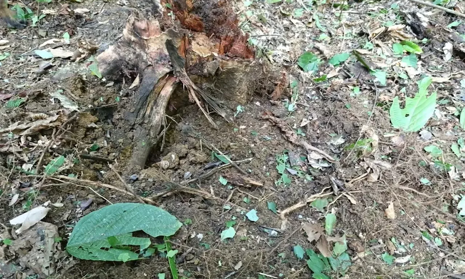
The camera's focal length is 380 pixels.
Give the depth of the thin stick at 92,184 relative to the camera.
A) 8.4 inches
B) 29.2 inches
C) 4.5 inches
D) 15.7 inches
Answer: B
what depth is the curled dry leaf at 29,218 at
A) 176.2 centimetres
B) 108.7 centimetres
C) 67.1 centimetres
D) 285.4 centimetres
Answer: C
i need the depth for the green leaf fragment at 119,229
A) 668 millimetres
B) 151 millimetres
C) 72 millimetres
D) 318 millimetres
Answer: A
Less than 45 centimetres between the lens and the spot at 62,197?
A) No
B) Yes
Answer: A
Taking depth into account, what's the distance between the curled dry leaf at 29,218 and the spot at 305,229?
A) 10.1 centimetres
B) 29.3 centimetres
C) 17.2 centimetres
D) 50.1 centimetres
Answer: D
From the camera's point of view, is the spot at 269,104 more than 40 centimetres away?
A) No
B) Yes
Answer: B
